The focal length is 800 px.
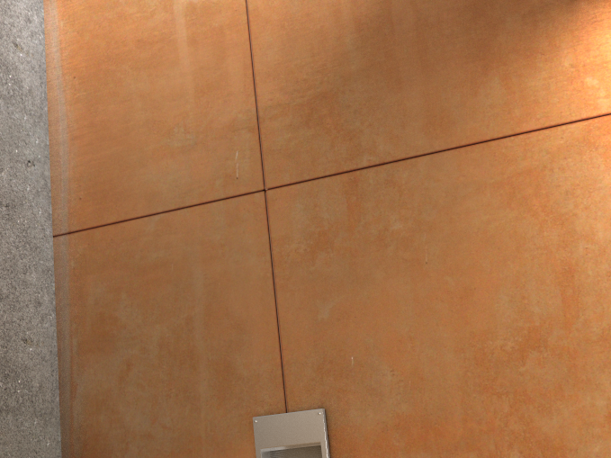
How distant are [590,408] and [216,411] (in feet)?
3.53

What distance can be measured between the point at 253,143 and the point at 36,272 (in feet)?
2.71

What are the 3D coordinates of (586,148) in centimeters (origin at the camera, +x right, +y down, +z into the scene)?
(75, -22, 211)

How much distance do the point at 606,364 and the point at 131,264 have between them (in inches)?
58.3

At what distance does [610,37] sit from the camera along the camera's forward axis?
2138 millimetres

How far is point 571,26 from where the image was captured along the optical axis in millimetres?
2184

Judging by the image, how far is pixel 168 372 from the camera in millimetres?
2481

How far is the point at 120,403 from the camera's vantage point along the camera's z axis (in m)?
2.53

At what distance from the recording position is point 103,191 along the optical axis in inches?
106

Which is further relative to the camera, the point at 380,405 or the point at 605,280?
the point at 380,405

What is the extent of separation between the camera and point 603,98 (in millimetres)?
2115

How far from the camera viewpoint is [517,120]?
7.21 ft

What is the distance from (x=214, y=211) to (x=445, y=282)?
775 mm

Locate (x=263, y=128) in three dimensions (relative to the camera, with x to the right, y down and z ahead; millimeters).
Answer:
(-131, -314, 2506)

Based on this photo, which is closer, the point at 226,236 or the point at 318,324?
the point at 318,324

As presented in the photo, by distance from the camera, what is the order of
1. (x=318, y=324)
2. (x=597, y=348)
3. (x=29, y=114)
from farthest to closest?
(x=29, y=114)
(x=318, y=324)
(x=597, y=348)

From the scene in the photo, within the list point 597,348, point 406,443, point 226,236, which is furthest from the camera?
point 226,236

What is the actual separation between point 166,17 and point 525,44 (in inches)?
47.5

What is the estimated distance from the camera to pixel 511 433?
2.05 metres

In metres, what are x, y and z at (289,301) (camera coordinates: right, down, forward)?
(-0.05, 0.22, 2.37)

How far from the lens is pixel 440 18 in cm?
234

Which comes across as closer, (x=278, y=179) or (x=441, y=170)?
(x=441, y=170)

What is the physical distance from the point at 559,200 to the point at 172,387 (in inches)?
50.3
